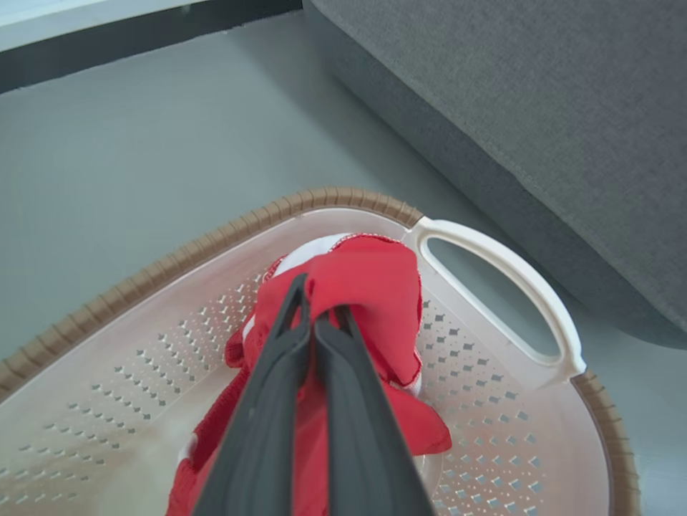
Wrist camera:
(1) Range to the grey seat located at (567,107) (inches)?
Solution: 9.9 in.
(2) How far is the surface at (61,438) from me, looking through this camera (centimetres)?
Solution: 15.9 cm.
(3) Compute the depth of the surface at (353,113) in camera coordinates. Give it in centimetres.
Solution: 43.8 cm.
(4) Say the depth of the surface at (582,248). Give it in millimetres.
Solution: 296 mm.
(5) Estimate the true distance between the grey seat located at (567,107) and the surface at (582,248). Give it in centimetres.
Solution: 11.4 cm.
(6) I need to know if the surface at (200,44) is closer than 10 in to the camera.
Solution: No.
